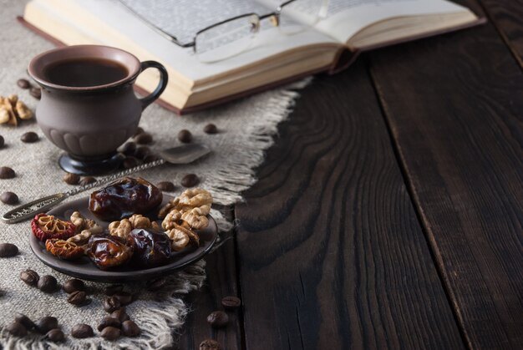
Along the optical axis, the point at (248, 119) is offset behind the clay coffee cup at (91, 102) by 4.9 inches.
Between the brown ceramic saucer and the cup handle at (159, 84), the one that lies farther from the camera is the cup handle.
Measured from the camera, the cup pedestal base is 30.5 inches away.
Of the point at (121, 16) and the date fruit at (124, 199), the one sitting further away is the point at (121, 16).
Ranking the dried fruit piece at (51, 227) and the point at (474, 167) by depth, the farther comes out as the point at (474, 167).
The point at (182, 68) appears at a camera distance of 34.1 inches.
distance from the cup handle at (159, 84) to the clay coffee cup at (91, 102) is roughly 2.6 inches
